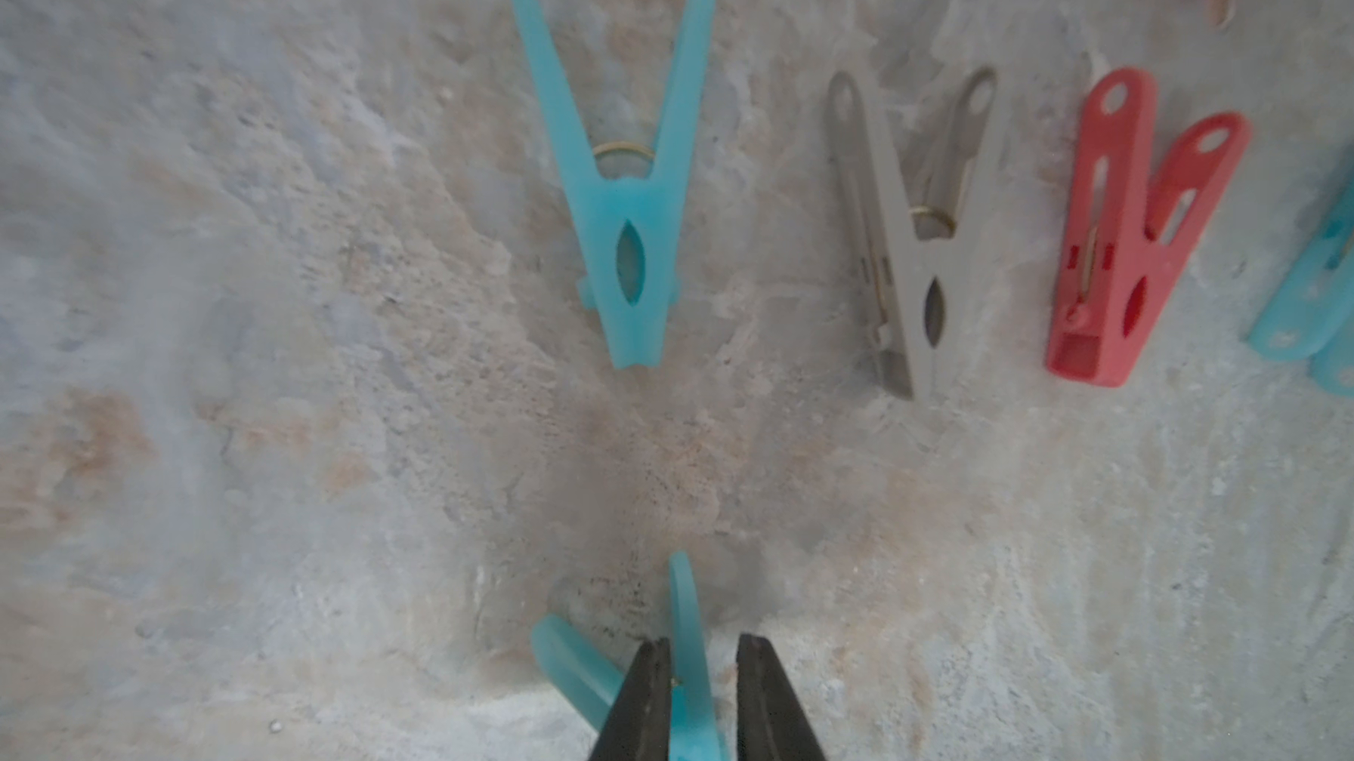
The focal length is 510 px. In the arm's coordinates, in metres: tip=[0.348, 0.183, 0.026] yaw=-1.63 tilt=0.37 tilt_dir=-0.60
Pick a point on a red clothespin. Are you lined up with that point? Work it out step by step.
Red clothespin: at (1136, 225)
Going straight down, the gripper lands at: (701, 642)
Offset right in the image ~ 0.083 m
Offset up in the image ~ 0.076 m
Image right, in the arm's axes = (cos(yaw), sin(yaw)) = (cos(-1.63), sin(-1.63)) = (-0.059, -0.998)
Image up, in the arm's axes = (-sin(yaw), cos(yaw)) = (0.998, -0.059)
Move = offset right * image right + offset up * image up = 0.083 * (-0.059, -0.998) + 0.076 * (0.998, -0.059) = (0.071, -0.087) m
Goal = tip + move = (0.348, 0.183) + (0.071, -0.087) = (0.419, 0.096) m
Length of the move = sqrt(0.071**2 + (-0.087)**2) = 0.112 m
Lined up (within 0.02 m)? 0.112 >= 0.02, so no
